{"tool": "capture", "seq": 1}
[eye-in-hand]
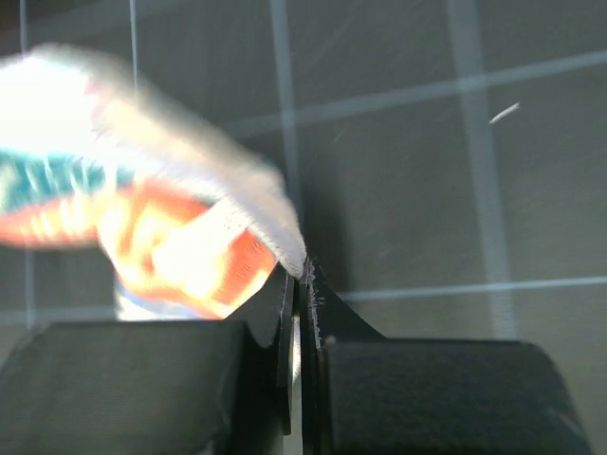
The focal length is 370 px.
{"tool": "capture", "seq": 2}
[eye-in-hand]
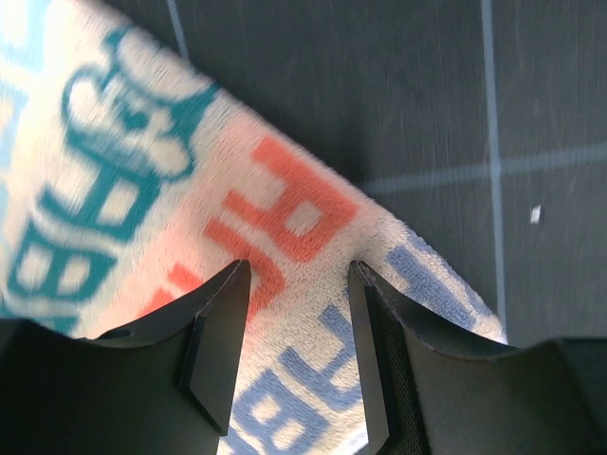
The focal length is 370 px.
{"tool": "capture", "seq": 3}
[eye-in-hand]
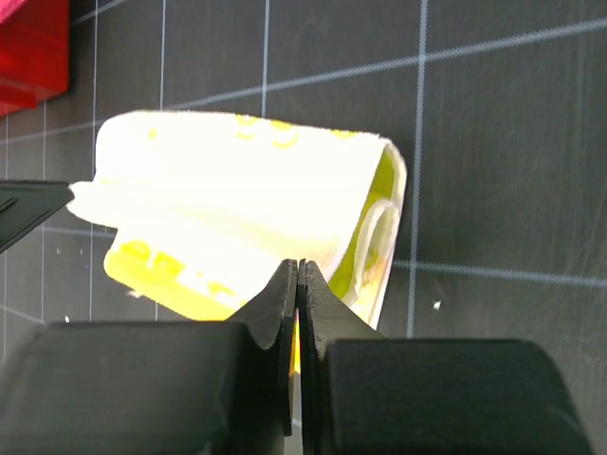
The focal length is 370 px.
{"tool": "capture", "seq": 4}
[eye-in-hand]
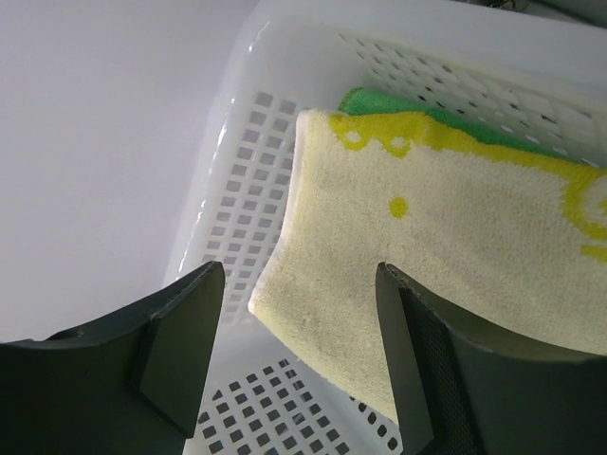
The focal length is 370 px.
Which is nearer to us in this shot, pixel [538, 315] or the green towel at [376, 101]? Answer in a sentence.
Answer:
The closer one is pixel [538, 315].
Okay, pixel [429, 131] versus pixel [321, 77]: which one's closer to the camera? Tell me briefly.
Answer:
Looks like pixel [429, 131].
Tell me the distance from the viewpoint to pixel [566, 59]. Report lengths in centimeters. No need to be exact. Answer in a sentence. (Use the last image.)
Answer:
The camera is 8 centimetres from pixel [566, 59].
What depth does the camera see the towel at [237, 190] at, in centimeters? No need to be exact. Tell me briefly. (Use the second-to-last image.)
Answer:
24 centimetres or so.
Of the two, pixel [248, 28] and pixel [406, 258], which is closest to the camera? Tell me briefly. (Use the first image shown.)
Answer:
Should be pixel [406, 258].
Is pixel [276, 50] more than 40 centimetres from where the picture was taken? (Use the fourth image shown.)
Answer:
No.
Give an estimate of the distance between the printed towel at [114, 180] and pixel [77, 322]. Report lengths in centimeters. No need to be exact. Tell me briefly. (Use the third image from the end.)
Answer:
Around 7 centimetres, point to point.
